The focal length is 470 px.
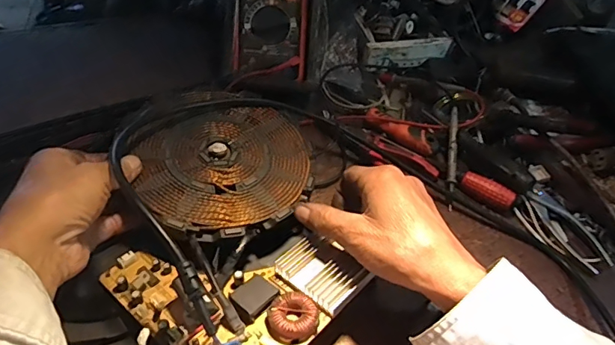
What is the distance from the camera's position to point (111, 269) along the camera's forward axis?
37.8cm

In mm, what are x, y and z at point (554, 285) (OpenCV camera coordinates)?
(234, 107, 445)

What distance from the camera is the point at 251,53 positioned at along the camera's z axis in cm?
55.6

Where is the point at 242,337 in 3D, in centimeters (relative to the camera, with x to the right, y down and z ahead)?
(-4.6, 11.6, 33.1)

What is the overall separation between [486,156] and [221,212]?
0.994 ft

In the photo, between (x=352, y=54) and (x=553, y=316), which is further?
(x=352, y=54)

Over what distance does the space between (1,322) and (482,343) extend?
10.99 inches

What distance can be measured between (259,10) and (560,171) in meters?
0.39

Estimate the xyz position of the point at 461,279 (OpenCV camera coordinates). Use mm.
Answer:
(104, 72, 317)

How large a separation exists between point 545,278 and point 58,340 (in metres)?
0.41

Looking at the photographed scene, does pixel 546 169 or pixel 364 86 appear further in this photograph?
pixel 364 86

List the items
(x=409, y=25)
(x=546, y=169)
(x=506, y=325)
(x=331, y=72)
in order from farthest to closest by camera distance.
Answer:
1. (x=409, y=25)
2. (x=331, y=72)
3. (x=546, y=169)
4. (x=506, y=325)

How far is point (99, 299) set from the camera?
1.189 feet

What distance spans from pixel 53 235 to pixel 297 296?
171mm

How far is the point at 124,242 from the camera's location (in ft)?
1.31

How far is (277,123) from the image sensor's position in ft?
1.57

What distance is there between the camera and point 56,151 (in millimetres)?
354

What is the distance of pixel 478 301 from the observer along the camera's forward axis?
1.015 feet

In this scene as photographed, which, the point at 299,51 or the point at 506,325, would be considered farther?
the point at 299,51

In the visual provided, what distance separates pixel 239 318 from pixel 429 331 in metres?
0.13

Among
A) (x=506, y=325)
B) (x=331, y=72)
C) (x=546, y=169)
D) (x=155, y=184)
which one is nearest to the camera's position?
(x=506, y=325)

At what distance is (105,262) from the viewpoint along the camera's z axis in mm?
384

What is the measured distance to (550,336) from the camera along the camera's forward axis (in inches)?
11.99
